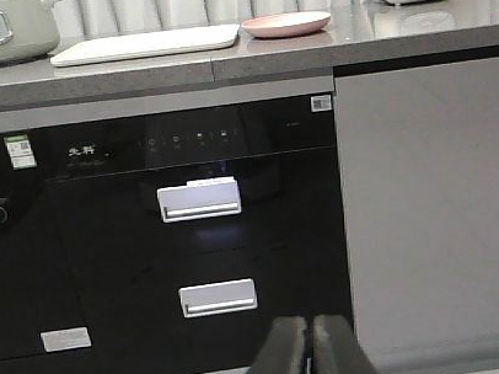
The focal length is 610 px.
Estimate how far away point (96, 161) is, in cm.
121.0
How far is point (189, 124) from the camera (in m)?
1.195
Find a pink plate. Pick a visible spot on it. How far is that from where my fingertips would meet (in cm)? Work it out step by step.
Where the fingertips would meet: at (311, 363), depth ≈ 12.0 cm
Pink plate: at (295, 22), depth ≈ 137.3 cm
Forward = object depth - fingertip depth = 137.3 - 12.0 = 125.3 cm
Right of the fingertips ≈ -3.4 cm
Down from the fingertips ≈ -45.7 cm
Straight-line distance = √(forward² + right² + down²) = √(125.3² + (-3.4)² + (-45.7)²) = 133.4 cm
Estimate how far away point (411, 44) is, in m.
1.150
